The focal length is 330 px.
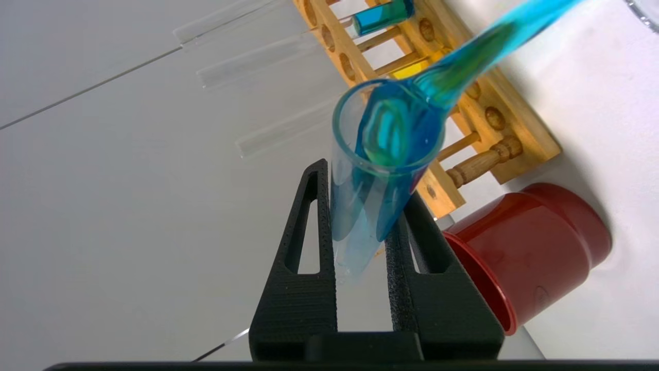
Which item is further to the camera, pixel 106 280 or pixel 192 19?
pixel 192 19

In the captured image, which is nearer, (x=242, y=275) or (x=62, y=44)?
(x=242, y=275)

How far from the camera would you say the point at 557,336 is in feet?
1.135

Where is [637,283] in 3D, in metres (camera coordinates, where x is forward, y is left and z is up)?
(0.222, -0.209, -0.067)

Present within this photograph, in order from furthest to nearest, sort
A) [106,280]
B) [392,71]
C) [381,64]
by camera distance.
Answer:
[106,280], [381,64], [392,71]

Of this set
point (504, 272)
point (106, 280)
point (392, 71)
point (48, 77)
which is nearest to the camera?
point (504, 272)

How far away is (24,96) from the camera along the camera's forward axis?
1.544 feet

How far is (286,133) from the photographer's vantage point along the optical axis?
462mm

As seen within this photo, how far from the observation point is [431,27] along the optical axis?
0.870 feet

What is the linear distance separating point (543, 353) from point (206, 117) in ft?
1.733

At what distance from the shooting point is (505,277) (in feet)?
0.671

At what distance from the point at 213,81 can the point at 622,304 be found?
1.681ft

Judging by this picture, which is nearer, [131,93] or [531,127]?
[531,127]

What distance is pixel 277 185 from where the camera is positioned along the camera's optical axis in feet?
1.462

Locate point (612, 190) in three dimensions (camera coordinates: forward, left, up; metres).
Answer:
(0.203, -0.177, -0.005)

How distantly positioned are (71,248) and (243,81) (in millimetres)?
319

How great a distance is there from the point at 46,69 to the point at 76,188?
190 mm

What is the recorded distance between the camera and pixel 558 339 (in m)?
0.347

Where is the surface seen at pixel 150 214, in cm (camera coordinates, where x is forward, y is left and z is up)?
(44.0, 23.4, -4.2)

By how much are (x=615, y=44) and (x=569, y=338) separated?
0.974ft

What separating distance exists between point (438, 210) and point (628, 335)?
0.184m

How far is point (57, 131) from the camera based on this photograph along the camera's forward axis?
46.2 cm

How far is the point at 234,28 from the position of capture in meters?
0.505
